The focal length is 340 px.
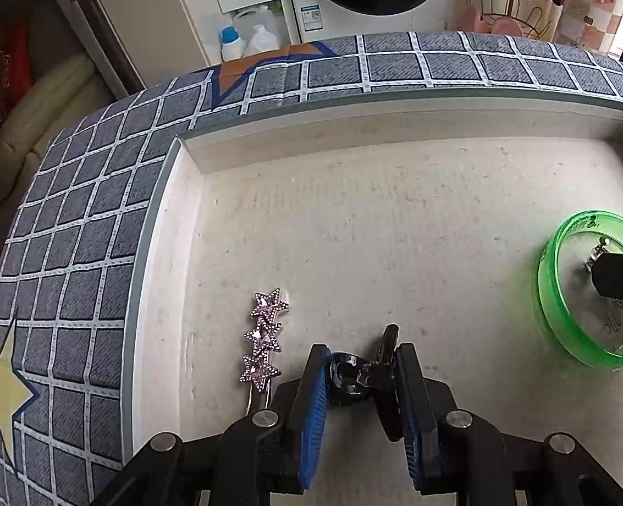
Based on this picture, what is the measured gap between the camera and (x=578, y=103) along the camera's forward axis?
136 millimetres

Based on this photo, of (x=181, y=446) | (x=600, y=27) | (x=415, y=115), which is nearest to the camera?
(x=181, y=446)

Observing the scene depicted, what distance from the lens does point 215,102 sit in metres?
0.234

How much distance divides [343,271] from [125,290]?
4.98 inches

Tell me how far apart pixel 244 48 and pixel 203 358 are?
1.156 m

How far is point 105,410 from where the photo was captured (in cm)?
14.5

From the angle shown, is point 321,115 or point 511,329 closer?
point 511,329

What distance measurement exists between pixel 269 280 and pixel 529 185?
139 millimetres

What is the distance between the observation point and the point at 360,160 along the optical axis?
0.572 ft

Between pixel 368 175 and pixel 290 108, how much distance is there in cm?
5.4

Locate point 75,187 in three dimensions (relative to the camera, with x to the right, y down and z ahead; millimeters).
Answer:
(-206, -57, 237)

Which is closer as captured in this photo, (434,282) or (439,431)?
(439,431)

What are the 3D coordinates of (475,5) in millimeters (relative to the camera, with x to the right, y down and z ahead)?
(521, -876, 843)

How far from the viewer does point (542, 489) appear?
0.149 feet

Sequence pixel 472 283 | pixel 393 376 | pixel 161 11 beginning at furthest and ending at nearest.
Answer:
1. pixel 161 11
2. pixel 472 283
3. pixel 393 376

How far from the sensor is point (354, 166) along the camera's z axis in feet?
0.568

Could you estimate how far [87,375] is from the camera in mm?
156

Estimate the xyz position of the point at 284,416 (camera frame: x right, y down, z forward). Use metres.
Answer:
(-0.008, 0.041, 0.078)

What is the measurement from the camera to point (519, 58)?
19.9 centimetres

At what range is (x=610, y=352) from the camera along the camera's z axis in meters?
0.088

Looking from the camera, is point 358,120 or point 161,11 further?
point 161,11

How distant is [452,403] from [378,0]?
3.796 feet

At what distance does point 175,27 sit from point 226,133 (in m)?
0.900
